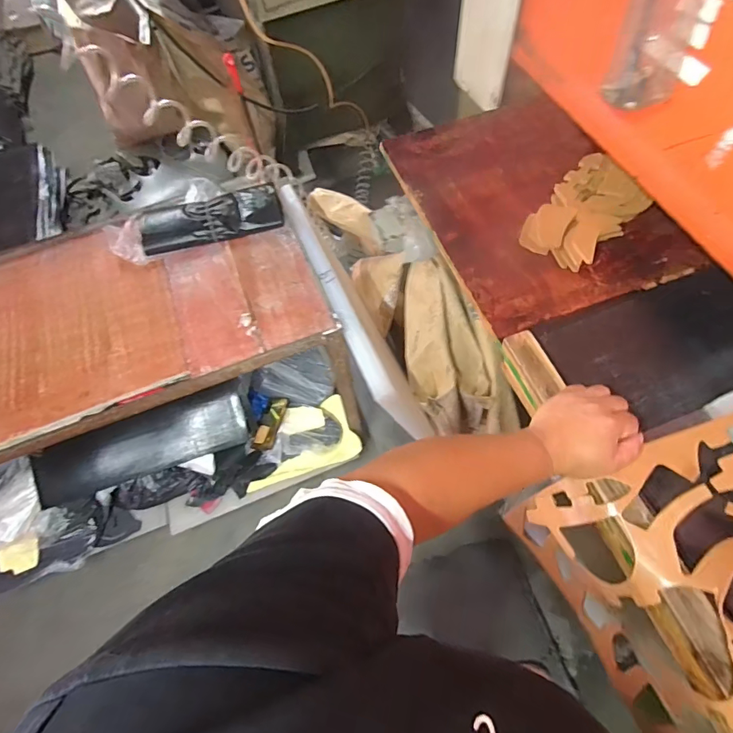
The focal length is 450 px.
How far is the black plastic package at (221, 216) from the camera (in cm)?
99.3
